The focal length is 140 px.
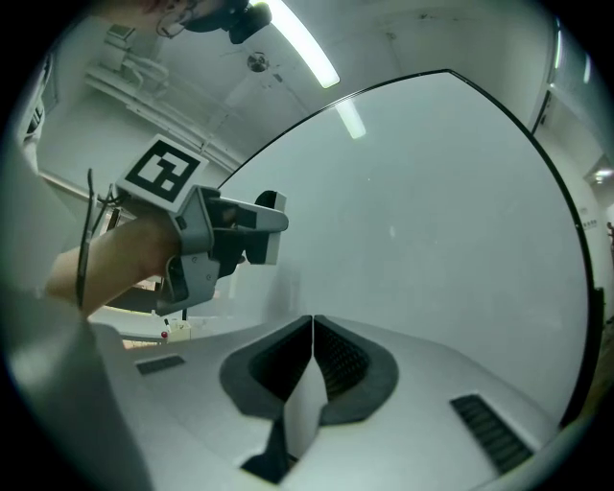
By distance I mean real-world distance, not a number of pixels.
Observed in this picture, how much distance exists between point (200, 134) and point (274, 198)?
202.2 centimetres

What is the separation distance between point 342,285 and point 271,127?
2.566 metres

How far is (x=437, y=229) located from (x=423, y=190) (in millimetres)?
56

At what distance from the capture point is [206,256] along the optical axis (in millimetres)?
129

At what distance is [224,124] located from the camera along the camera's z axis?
1.661m

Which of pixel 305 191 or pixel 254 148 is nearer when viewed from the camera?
pixel 305 191

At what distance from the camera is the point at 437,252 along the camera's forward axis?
12.8 cm

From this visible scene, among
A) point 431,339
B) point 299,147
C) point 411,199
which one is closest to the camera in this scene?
point 431,339

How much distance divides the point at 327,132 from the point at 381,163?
18.5 cm

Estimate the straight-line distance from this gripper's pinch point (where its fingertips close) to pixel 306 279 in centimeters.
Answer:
10.6

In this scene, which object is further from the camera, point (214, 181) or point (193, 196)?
point (214, 181)

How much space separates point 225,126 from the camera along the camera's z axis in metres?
1.693

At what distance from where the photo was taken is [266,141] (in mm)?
2057

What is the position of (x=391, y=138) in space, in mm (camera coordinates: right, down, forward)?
(138, -180, 195)

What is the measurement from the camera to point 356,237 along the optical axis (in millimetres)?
188

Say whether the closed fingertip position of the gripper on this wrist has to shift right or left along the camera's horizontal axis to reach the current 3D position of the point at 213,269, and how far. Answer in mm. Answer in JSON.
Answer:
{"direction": "left", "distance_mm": 95}

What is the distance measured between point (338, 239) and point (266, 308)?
175 mm

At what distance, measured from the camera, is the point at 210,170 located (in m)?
1.749

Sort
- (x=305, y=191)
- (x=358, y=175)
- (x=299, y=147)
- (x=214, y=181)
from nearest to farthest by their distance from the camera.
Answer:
(x=358, y=175), (x=305, y=191), (x=299, y=147), (x=214, y=181)

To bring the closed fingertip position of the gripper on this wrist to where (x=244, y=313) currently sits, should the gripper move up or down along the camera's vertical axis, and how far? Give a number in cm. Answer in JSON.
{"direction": "down", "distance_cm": 9.3}

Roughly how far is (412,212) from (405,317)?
12.3 centimetres

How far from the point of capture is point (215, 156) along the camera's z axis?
4.938 ft

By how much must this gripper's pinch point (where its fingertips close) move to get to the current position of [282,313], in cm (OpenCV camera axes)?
(-3.8, 5.9, 11.2)

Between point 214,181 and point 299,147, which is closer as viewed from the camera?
point 299,147

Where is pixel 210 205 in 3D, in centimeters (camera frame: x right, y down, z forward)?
(-10.4, -4.0, 13.0)

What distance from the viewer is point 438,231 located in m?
0.132

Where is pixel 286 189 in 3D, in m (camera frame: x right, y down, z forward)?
(-0.054, -0.122, 0.308)
